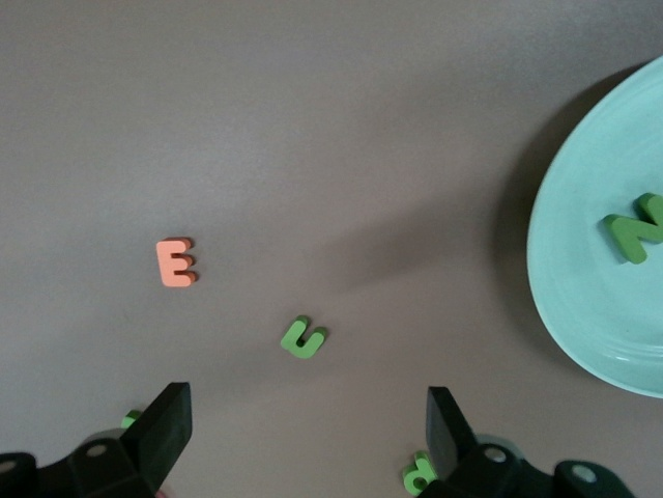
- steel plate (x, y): Not found
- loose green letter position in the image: (301,339)
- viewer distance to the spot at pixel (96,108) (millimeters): 245
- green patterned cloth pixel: No green patterned cloth visible
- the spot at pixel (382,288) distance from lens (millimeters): 261
